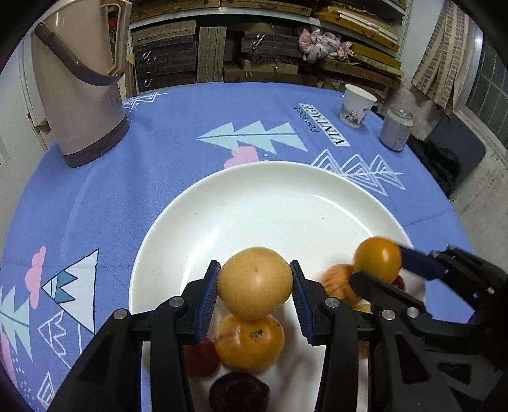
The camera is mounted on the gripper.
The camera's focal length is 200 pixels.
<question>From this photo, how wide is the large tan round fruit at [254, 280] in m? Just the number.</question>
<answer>0.041</answer>
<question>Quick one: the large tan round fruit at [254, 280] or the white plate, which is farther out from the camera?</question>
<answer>white plate</answer>
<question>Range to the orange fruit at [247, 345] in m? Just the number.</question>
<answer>0.093</answer>
